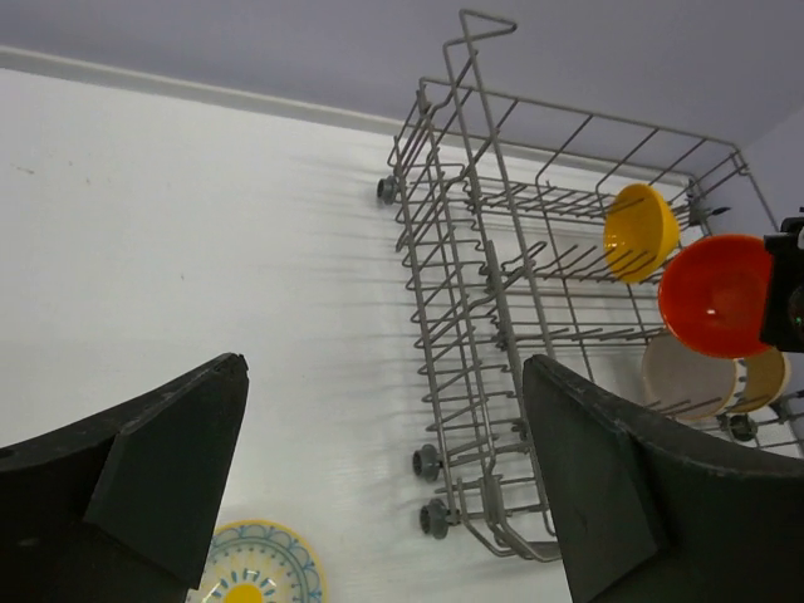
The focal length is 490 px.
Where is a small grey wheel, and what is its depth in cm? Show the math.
Position in the image: (434, 521)
Edges: (434, 499), (434, 538)
Apparent size = 538 - 499 = 39 px
Physical size ≈ 3.4 cm
Depth = focal length * physical size / apparent size = 490 * 3.4 / 39 = 42.7 cm
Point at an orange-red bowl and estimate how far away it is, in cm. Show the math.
Position in the image: (712, 288)
Edges: (714, 236), (714, 356)
Apparent size = 356 - 236 = 120 px
Physical size ≈ 10.8 cm
Depth = focal length * physical size / apparent size = 490 * 10.8 / 120 = 44.1 cm
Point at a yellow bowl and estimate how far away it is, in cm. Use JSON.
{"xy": [641, 235], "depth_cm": 60.9}
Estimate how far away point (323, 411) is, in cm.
48.8
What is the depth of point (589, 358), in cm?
62.6
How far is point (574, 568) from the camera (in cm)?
10.8
